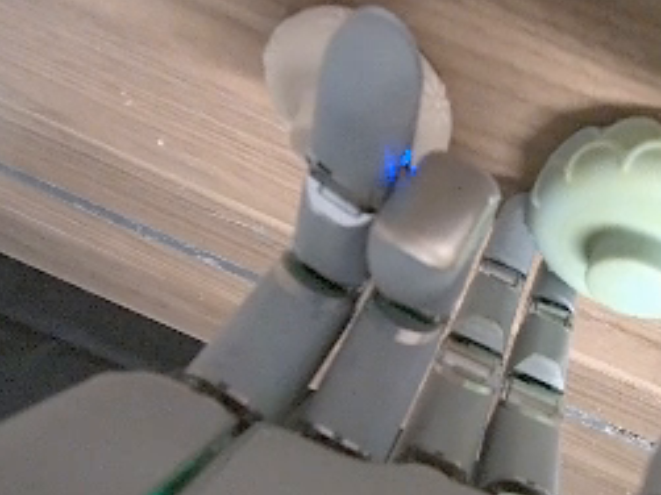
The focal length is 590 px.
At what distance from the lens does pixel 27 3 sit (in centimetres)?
23.0

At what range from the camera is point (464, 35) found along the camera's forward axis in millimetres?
137

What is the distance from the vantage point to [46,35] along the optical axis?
0.241 meters

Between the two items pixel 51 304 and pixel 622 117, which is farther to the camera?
pixel 51 304

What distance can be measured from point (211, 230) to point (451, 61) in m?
0.205

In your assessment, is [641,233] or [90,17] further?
[90,17]

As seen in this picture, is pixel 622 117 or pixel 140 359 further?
pixel 140 359

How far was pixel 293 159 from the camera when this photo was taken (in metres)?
0.225

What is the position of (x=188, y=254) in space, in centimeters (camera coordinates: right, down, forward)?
(-7.8, 0.6, 38.3)

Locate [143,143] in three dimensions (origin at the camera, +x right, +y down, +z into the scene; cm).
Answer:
(-7.2, -3.8, 27.7)

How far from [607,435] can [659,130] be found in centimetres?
24.3

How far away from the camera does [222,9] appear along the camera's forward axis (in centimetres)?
17.8

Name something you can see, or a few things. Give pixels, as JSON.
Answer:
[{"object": "pale green ring", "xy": [641, 225]}]

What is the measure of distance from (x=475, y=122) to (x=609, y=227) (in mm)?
49

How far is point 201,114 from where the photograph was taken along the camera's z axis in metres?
0.231

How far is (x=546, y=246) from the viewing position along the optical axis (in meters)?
0.137

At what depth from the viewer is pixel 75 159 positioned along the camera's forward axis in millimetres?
334

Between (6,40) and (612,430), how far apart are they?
1.029ft
